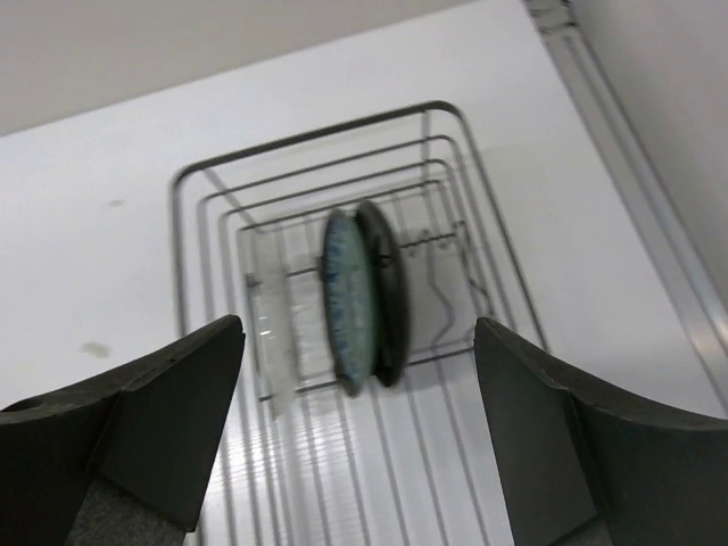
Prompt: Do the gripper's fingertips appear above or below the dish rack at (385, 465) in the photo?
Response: above

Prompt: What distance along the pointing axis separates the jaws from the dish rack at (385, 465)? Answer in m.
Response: 0.036 m

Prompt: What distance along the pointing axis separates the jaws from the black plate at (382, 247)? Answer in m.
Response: 0.121 m

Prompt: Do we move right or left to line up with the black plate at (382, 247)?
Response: right

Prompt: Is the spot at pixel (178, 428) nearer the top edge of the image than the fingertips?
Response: no

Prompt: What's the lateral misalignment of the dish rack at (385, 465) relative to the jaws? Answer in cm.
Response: right by 1.5 cm

